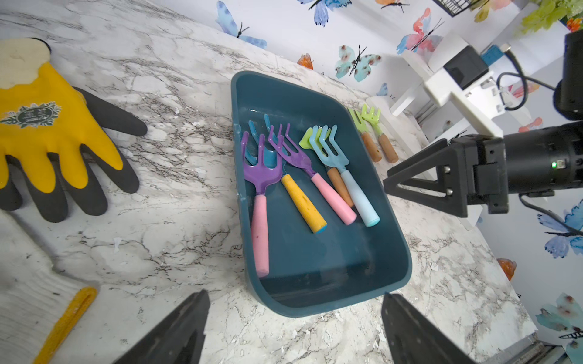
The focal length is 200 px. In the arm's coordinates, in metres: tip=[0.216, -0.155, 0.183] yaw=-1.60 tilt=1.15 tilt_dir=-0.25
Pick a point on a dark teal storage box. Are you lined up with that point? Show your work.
Dark teal storage box: at (337, 268)
Going straight down, the gripper lands at: (222, 325)
Offset right in the image ≈ 0.157 m
Offset up in the image ≈ 0.074 m
Image right, in the arm's axes = (cos(yaw), sin(yaw)) = (cos(-1.60), sin(-1.60)) = (-0.029, -1.000)
Image up, in the arm's axes = (-sin(yaw), cos(yaw)) = (1.000, -0.029)
Move = offset right · image right + offset up · image up = 0.157 · (-0.029, -1.000) + 0.074 · (1.000, -0.029) = (0.069, -0.159) m
Goal = tip + move = (0.216, -0.155) + (0.069, -0.159) = (0.285, -0.314) m
Distance to move = √(0.069² + (-0.159)²) = 0.173 m
Lined up (within 0.02 m)? 0.173 ≥ 0.02, so no
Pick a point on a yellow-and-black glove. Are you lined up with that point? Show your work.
Yellow-and-black glove: at (53, 118)
Going straight down, the gripper lands at: (222, 325)
Offset right in the image ≈ -0.221 m
Offset up in the image ≈ 0.173 m
Image right, in the arm's axes = (cos(yaw), sin(yaw)) = (cos(-1.60), sin(-1.60)) = (-0.029, -1.000)
Image up, in the arm's axes = (-sin(yaw), cos(yaw)) = (1.000, -0.029)
Move = offset right · image right + offset up · image up = -0.221 · (-0.029, -1.000) + 0.173 · (1.000, -0.029) = (0.179, 0.216) m
Goal = tip + move = (0.216, -0.155) + (0.179, 0.216) = (0.395, 0.061) m
Distance to move = √(0.179² + 0.216²) = 0.281 m
Lined up (within 0.02 m)? 0.281 ≥ 0.02, so no
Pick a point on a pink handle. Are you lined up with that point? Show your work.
Pink handle: at (339, 205)
Going straight down, the gripper lands at: (222, 325)
Offset right in the image ≈ 0.159 m
Offset up in the image ≈ 0.168 m
Image right, in the arm's axes = (cos(yaw), sin(yaw)) = (cos(-1.60), sin(-1.60)) = (-0.029, -1.000)
Image up, in the arm's axes = (-sin(yaw), cos(yaw)) = (1.000, -0.029)
Move = offset right · image right + offset up · image up = 0.159 · (-0.029, -1.000) + 0.168 · (1.000, -0.029) = (0.163, -0.164) m
Goal = tip + move = (0.216, -0.155) + (0.163, -0.164) = (0.379, -0.319) m
Distance to move = √(0.163² + (-0.164)²) = 0.231 m
Lined up (within 0.02 m)? 0.231 ≥ 0.02, so no
